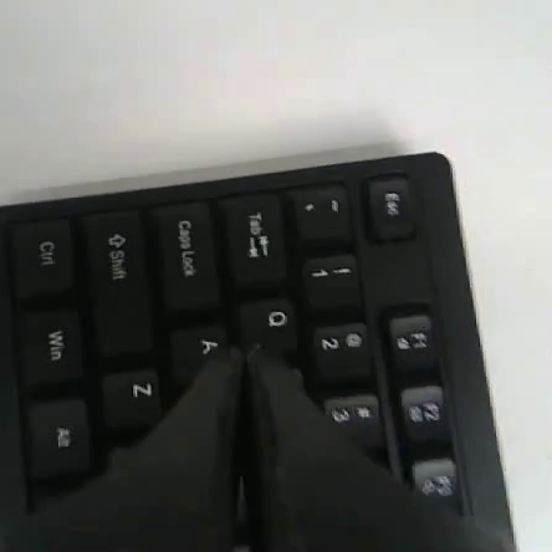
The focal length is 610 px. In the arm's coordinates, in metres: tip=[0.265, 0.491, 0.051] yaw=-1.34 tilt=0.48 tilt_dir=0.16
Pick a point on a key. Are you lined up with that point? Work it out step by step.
Key: pixel (185, 224)
Where the gripper would land: (229, 390)
Error right in the image ≈ -0.014 m
Error up in the image ≈ 0.047 m
Image right, in the arm's axes = (cos(yaw), sin(yaw)) = (cos(-1.34), sin(-1.34)) = (0.229, -0.973)
Image up, in the arm's axes = (-sin(yaw), cos(yaw)) = (0.973, 0.229)
Move = error right × image right + error up × image up = -0.014 × (0.229, -0.973) + 0.047 × (0.973, 0.229) = (0.043, 0.024) m
Target = tip + move = (0.265, 0.491) + (0.043, 0.024) = (0.308, 0.515) m
Distance to move = √(0.043² + 0.024²) = 0.049 m
Lined up (within 0.02 m)? 0.049 ≥ 0.02, so no
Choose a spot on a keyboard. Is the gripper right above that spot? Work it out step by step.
Keyboard: pixel (101, 299)
Where the gripper would land: (229, 390)
Error right in the image ≈ -0.036 m
Error up in the image ≈ 0.026 m
Image right, in the arm's axes = (cos(yaw), sin(yaw)) = (cos(-1.34), sin(-1.34)) = (0.229, -0.973)
Image up, in the arm's axes = (-sin(yaw), cos(yaw)) = (0.973, 0.229)
Move = error right × image right + error up × image up = -0.036 × (0.229, -0.973) + 0.026 × (0.973, 0.229) = (0.017, 0.041) m
Target = tip + move = (0.265, 0.491) + (0.017, 0.041) = (0.282, 0.532) m
Distance to move = √(0.017² + 0.041²) = 0.044 m
Lined up (within 0.02 m)? 0.044 ≥ 0.02, so no
